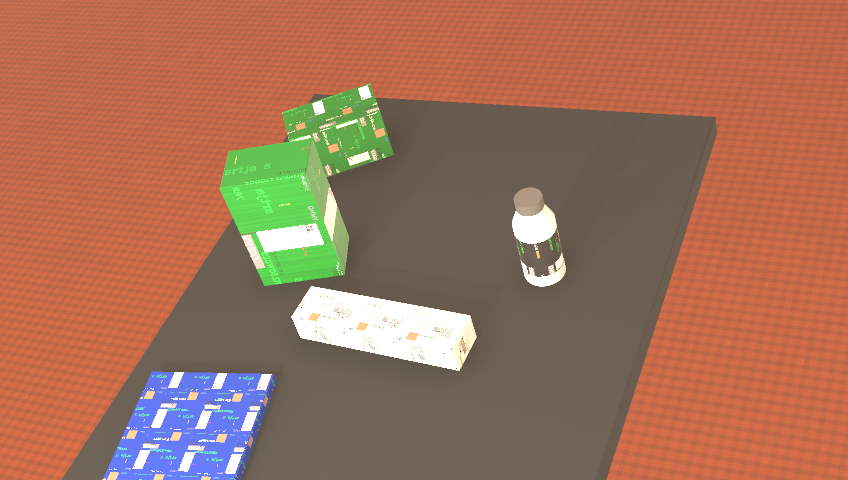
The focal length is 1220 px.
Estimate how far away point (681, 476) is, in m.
1.88
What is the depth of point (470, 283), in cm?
134.1
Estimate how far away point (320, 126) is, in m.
1.49
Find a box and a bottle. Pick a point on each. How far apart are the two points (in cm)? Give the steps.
Box: at (342, 129), depth ≈ 149.1 cm
Bottle: at (537, 239), depth ≈ 126.4 cm
Difference in the image plane ≈ 25.6 cm
Depth difference = 149.1 − 126.4 = 22.7 cm
Straight-line distance = √(difference in the image plane² + depth difference²) = √(25.6² + 22.7²) = 34.2 cm
